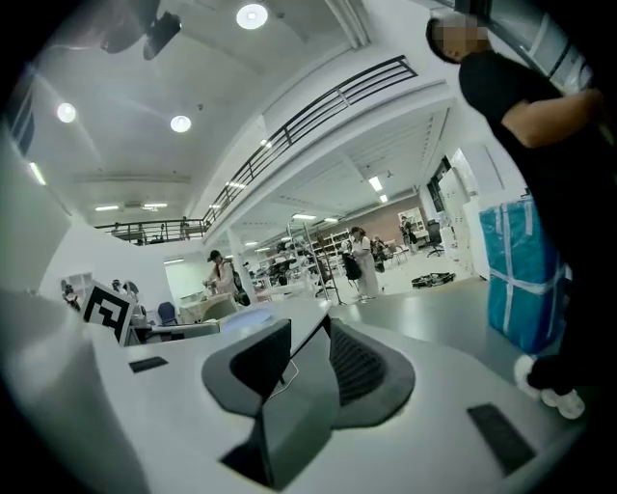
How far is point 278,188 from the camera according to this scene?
2641mm

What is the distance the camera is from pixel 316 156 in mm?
2042

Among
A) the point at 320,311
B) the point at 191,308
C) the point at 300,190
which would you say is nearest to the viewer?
the point at 320,311

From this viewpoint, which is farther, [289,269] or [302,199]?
[302,199]

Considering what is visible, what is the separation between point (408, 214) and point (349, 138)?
4532 mm

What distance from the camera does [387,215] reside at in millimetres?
5323

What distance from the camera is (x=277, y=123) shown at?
2.665 metres

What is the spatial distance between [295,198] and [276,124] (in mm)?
1915

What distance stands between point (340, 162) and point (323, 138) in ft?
2.899

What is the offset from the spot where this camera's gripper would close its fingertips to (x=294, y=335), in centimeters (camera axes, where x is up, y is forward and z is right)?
(-21.1, 30.4, -3.8)

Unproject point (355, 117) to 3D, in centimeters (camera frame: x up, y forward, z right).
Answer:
(185.4, 158.8, 64.5)

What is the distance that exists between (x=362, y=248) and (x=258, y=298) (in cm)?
310.7

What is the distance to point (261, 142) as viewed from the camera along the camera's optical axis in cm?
454.6

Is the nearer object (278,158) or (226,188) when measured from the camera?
(278,158)

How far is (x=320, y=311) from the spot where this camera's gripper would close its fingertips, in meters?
0.485

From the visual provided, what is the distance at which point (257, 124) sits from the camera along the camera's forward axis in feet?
12.494

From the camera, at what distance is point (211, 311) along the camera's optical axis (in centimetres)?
103.4

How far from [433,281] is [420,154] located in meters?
3.136

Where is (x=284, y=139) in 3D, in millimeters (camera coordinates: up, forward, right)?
(2311, 2631, -513)

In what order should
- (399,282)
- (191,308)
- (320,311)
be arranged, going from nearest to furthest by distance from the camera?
(320,311)
(191,308)
(399,282)

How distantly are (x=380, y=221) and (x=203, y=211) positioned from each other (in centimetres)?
868.9

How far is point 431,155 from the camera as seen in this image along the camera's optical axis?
2671 millimetres

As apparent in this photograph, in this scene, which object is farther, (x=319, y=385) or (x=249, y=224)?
(x=249, y=224)

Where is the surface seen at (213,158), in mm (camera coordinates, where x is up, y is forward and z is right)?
(3135, 4050, -3313)

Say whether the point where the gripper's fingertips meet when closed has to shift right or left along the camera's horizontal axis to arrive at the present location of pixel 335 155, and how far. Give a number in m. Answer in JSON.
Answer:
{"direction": "right", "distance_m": 0.410}

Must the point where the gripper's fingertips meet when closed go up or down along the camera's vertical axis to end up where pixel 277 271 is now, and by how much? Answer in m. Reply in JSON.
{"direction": "down", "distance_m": 0.435}

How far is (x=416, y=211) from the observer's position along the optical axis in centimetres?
469.9
